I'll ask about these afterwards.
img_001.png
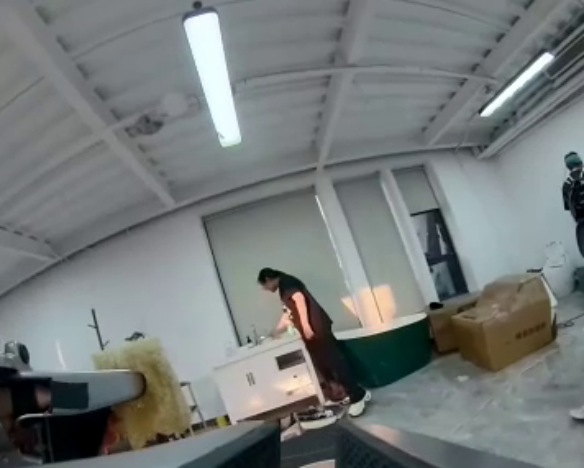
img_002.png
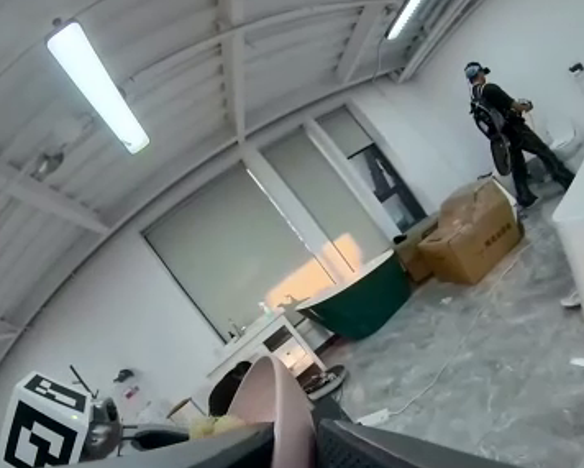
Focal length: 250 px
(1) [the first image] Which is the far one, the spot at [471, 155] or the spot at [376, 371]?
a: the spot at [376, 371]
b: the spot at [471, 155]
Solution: b
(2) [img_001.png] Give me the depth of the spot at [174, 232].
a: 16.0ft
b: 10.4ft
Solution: b
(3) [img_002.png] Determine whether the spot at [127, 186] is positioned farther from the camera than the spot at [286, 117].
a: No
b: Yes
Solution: a
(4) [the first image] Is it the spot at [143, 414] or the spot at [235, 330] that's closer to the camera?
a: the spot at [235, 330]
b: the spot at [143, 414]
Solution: b
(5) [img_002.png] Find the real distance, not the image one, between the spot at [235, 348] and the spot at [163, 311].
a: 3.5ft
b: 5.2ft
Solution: a
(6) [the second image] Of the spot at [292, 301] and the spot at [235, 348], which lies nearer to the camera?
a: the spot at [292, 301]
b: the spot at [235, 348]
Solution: b
